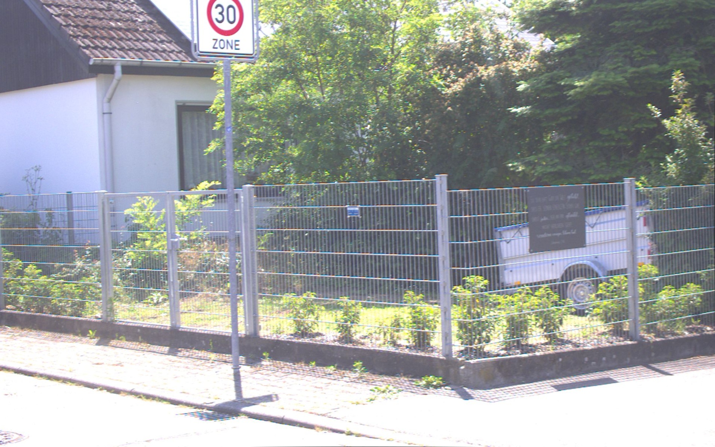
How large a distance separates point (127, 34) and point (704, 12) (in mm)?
9105

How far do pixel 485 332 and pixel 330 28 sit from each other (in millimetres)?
7383

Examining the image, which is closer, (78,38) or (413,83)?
(413,83)

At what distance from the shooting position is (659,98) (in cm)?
1569

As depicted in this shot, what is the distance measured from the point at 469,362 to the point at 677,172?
21.9 ft

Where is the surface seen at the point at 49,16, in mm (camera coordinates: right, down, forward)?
(-4945, -3252, 20655)

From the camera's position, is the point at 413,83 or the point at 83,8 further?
the point at 83,8

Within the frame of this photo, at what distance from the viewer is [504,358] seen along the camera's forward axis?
1021 cm

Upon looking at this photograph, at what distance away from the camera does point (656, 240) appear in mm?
13863

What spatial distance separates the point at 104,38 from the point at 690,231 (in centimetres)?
992

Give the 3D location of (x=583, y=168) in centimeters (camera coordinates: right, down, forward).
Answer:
(290, -64, 1622)

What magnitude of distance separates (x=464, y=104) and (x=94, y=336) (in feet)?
20.2

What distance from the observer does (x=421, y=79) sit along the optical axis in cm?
1707

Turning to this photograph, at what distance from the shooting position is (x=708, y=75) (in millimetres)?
15301

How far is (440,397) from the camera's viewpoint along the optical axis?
960 cm

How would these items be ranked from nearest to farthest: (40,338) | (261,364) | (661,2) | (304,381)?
(304,381) < (261,364) < (40,338) < (661,2)

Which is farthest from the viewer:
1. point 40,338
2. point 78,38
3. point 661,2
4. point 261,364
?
point 78,38

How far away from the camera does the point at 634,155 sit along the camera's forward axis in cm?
1695

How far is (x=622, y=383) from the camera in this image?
404 inches

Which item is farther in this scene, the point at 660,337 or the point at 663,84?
the point at 663,84

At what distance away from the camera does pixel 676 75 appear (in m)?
15.2

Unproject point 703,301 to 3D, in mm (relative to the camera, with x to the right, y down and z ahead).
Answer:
(3265, 770, 11960)

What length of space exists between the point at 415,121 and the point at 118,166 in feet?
15.5
